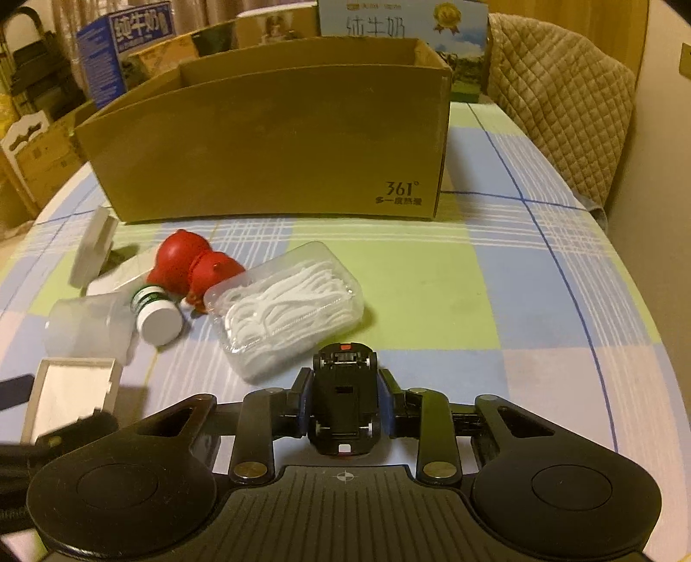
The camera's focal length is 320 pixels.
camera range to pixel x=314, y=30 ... 36.9 cm
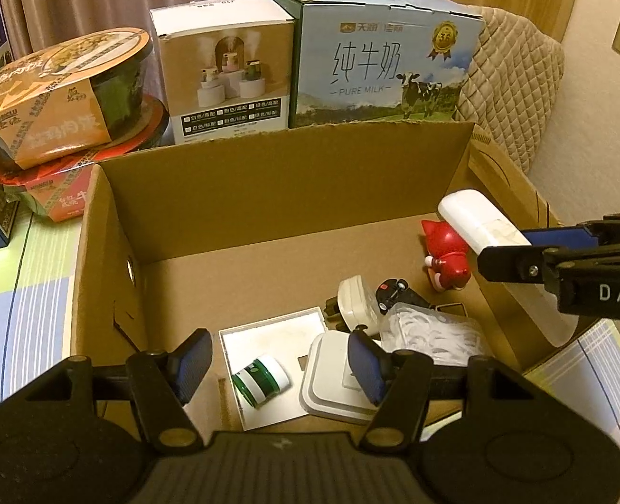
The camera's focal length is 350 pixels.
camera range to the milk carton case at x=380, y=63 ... 35.8 cm
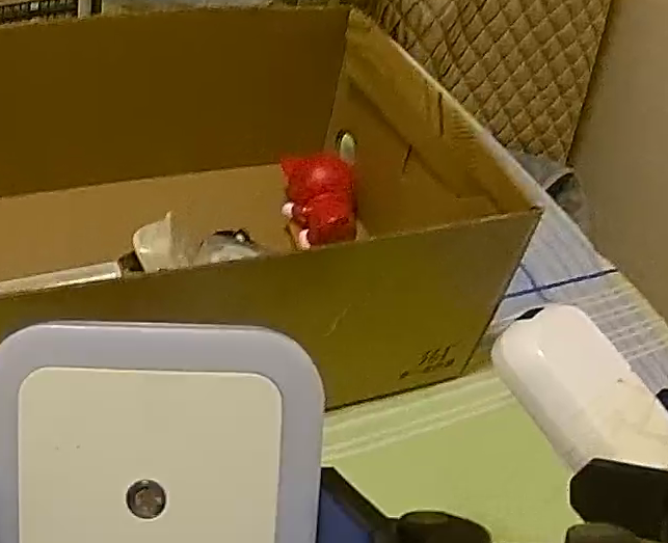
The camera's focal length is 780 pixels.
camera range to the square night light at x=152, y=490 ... 13.0 cm
